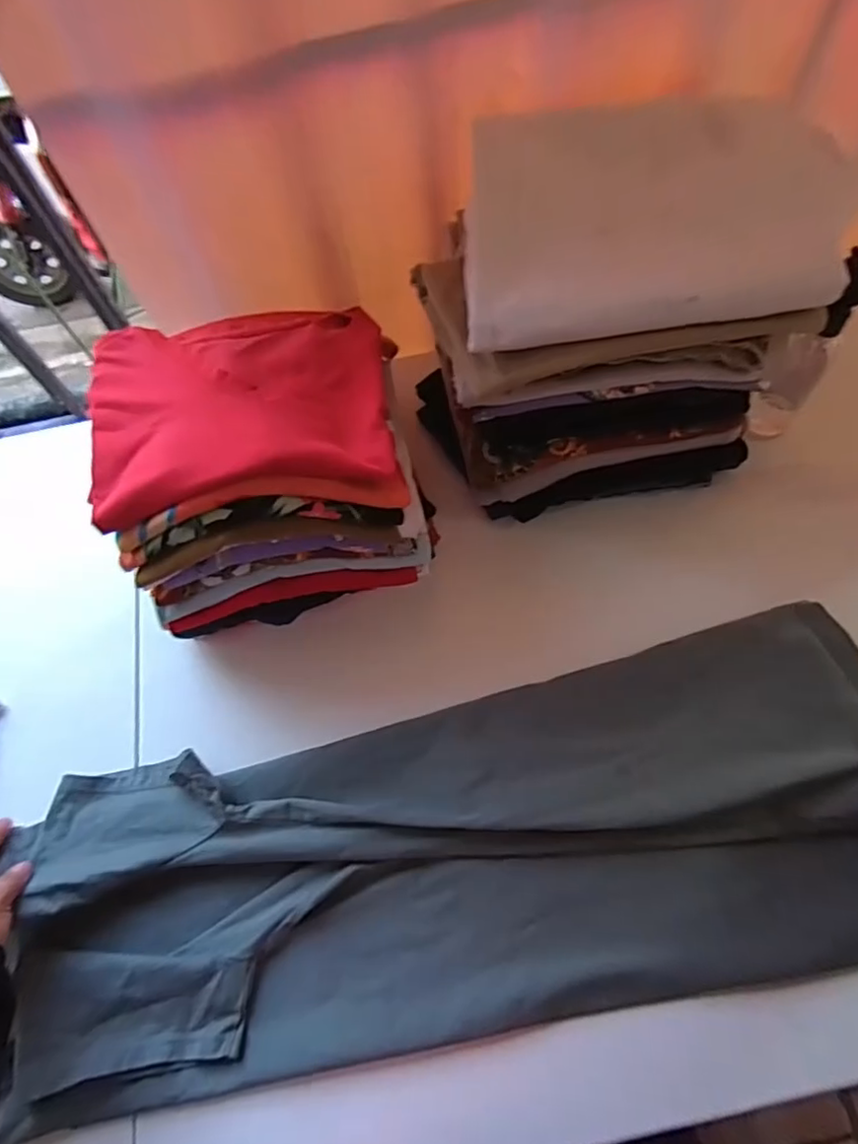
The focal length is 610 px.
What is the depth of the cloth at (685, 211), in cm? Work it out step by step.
Opposite edges: (465, 238), (857, 201)
Physical size ≈ 30.3 cm
Size in pixels = √((857 − 465)² + (238 − 201)²) = 394 px
Distance from the camera = focal length × physical size ÷ size in pixels = 610 × 30.3 ÷ 394 = 46.9 cm
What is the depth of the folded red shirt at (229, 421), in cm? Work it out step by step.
Opposite edges: (92, 431), (387, 407)
Physical size ≈ 22.7 cm
Size in pixels = √((387 − 92)² + (431 − 407)²) = 296 px
Distance from the camera = focal length × physical size ÷ size in pixels = 610 × 22.7 ÷ 296 = 46.8 cm
